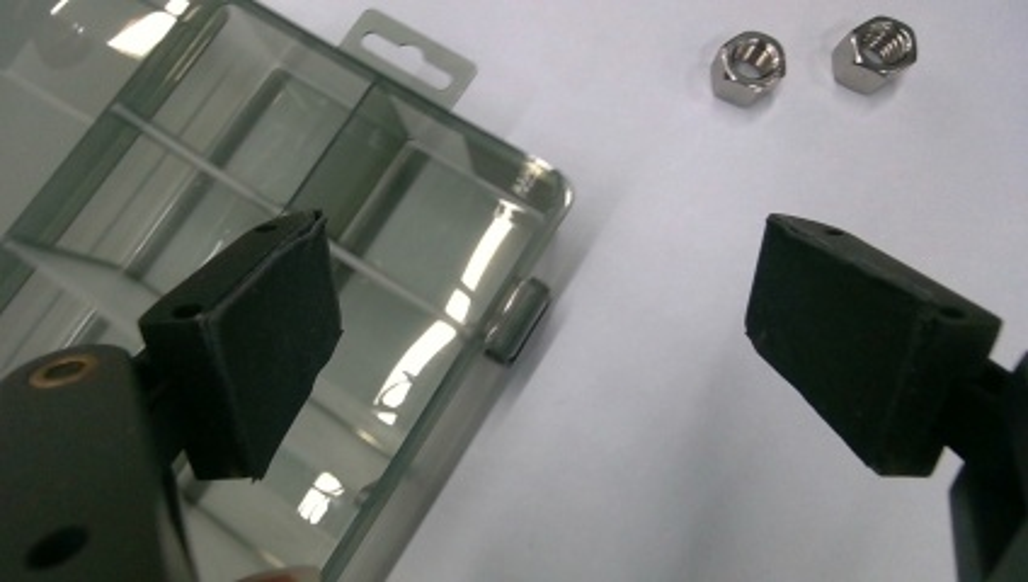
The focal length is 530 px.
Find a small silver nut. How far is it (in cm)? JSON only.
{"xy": [876, 52], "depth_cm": 17.5}
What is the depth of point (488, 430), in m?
0.172
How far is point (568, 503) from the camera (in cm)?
16.6
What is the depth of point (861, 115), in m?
0.183
